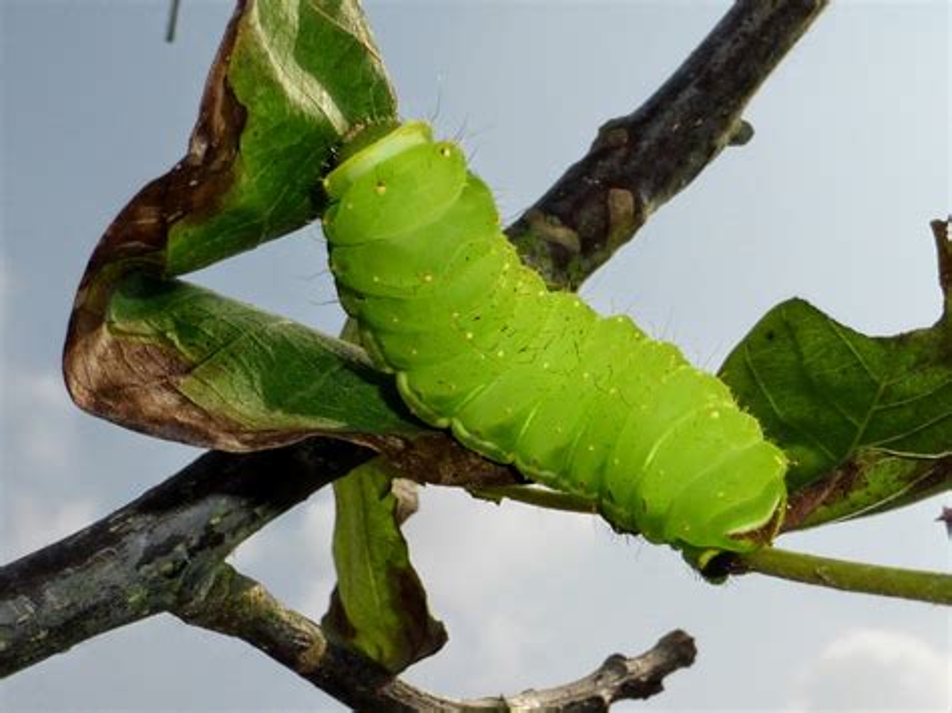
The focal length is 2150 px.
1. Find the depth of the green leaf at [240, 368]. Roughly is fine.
12 inches, roughly.
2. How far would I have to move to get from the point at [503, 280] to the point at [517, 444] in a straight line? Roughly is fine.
The distance is about 1 inch.
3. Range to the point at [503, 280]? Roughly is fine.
The camera is 12 inches from the point at [503, 280].
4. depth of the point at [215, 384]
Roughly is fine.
It's 12 inches away.
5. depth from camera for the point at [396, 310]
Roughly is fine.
Its depth is about 11 inches.
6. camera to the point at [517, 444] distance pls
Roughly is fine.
12 inches or so.
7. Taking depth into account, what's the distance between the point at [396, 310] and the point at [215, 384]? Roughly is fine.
Estimated: 1 inch.
